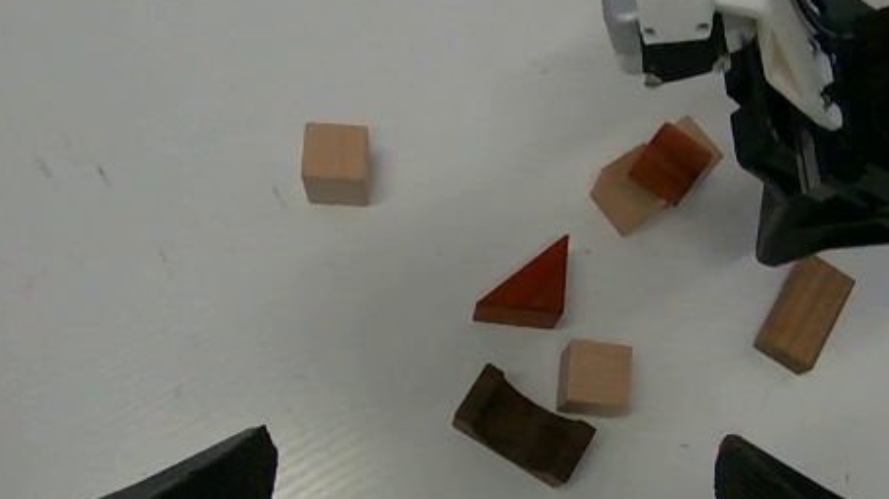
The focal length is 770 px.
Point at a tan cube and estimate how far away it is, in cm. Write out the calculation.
Location: (594, 374)
Edges: (592, 413), (598, 342)
Size in the image = sqrt((598 - 592)^2 + (413 - 342)^2) = 71 px
True size ≈ 3.3 cm
Distance = focal length * true size / size in the image = 770 * 3.3 / 71 = 35.8 cm
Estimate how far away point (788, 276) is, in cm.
41.8
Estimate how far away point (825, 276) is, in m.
0.407
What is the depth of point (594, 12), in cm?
44.6
